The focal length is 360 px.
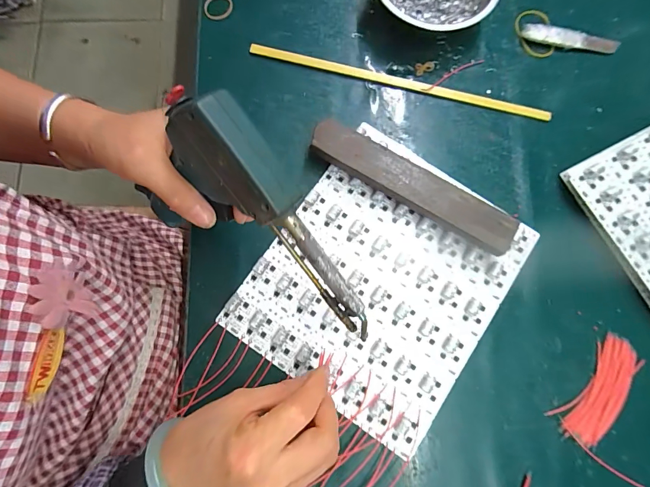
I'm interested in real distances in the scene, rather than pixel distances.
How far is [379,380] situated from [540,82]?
1.151ft

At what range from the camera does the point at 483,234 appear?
31.9cm

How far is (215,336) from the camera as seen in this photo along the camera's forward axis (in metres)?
0.32

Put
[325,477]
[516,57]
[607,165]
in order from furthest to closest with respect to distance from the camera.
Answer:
[516,57] → [607,165] → [325,477]

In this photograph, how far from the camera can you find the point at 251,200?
0.703 ft

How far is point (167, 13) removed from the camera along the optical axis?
1.19 m

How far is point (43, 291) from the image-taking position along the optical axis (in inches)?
7.61

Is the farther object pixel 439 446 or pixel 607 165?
pixel 607 165

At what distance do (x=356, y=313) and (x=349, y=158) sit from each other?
0.15 m

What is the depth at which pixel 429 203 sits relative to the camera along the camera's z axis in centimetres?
32.2

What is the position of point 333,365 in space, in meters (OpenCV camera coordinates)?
(0.008, 0.107, 0.312)

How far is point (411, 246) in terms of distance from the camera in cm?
33.8

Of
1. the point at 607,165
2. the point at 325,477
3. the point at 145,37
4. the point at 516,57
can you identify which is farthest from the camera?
the point at 145,37

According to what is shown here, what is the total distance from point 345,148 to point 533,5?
29.0cm

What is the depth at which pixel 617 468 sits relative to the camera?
1.003 feet

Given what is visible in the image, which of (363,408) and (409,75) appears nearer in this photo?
(363,408)

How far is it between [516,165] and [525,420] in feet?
0.78

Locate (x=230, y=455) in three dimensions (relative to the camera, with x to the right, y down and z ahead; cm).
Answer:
(-5.4, 12.1, 20.3)

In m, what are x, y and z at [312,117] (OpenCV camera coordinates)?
(-0.013, -0.131, 0.368)

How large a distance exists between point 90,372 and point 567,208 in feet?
1.46

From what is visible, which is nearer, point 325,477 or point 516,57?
point 325,477

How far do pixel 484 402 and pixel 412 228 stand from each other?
16.7 cm

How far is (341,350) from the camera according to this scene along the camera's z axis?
315 millimetres
